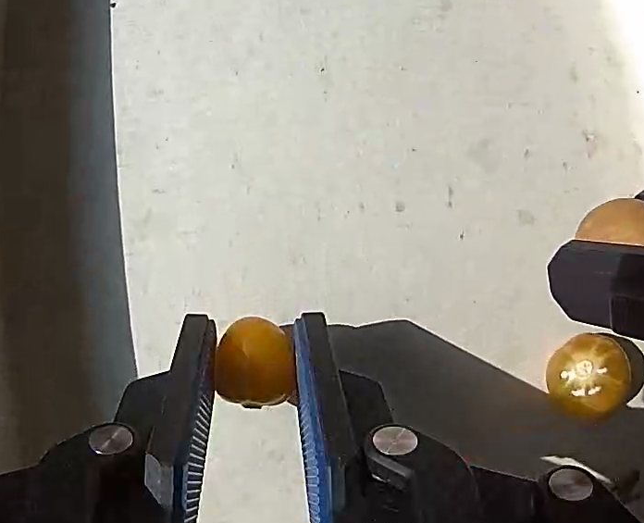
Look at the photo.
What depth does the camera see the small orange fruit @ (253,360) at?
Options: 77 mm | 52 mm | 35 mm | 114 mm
114 mm
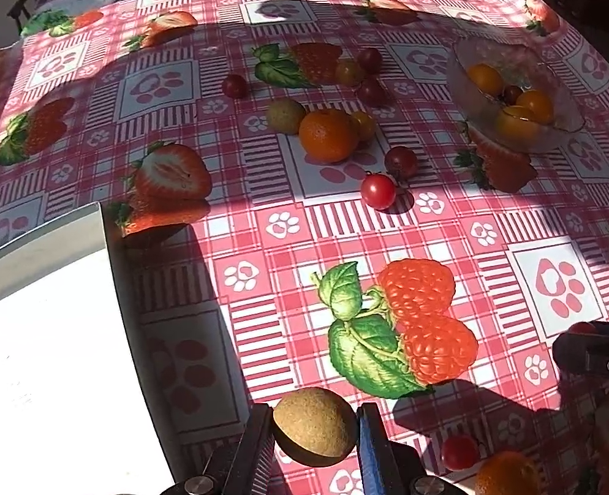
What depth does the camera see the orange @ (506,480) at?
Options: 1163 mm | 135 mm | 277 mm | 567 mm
135 mm
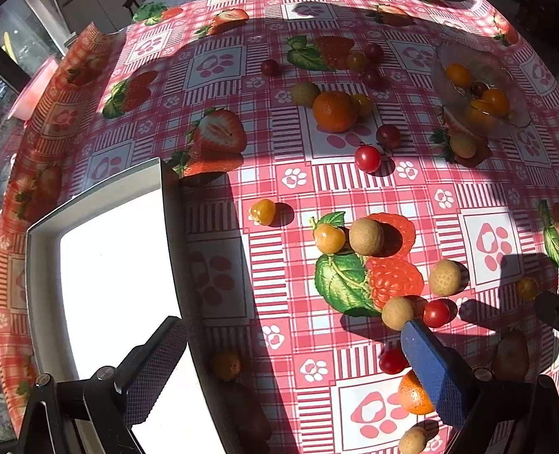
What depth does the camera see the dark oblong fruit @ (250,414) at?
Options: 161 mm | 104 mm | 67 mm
161 mm
